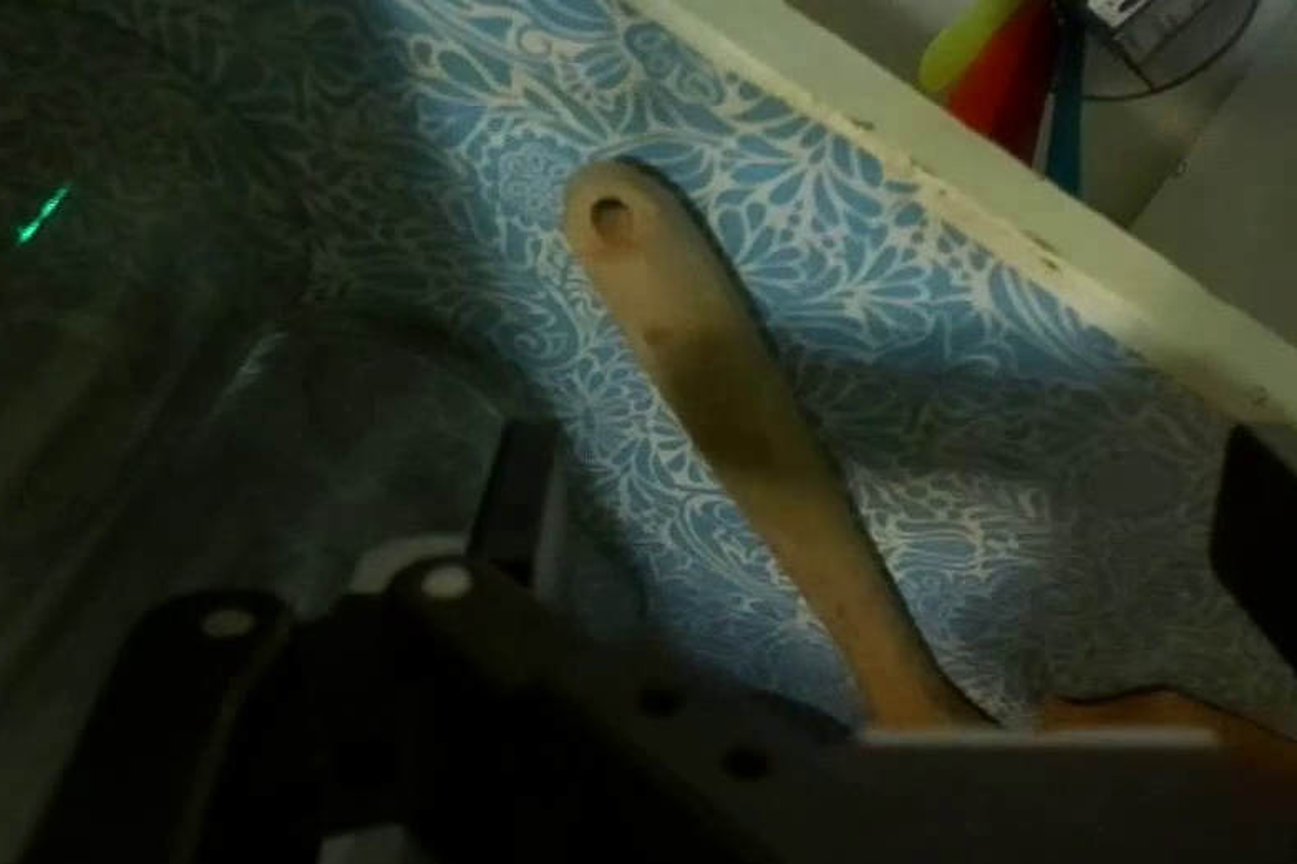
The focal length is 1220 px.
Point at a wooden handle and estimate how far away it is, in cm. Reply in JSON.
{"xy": [650, 259], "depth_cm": 21.7}
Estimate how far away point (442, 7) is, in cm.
20.4
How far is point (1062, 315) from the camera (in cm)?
22.3
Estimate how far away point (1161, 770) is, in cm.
9.3
